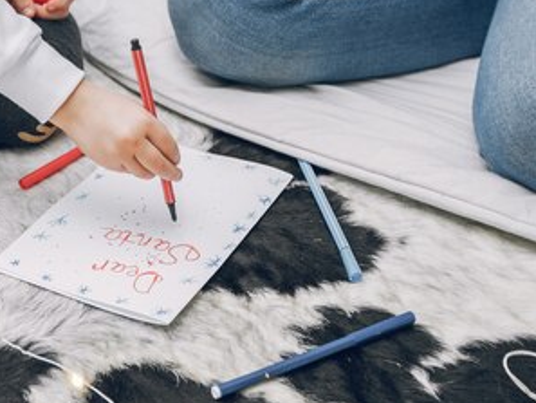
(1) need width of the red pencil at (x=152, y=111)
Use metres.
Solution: 0.008 m
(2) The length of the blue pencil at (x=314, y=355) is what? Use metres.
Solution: 0.141 m
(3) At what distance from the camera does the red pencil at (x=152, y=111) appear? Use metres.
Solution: 0.858 m
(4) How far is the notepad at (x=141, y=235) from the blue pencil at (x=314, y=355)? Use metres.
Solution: 0.157 m
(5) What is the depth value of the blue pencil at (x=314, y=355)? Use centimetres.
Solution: 75.0 cm
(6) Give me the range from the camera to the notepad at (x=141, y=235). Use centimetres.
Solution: 83.3 cm
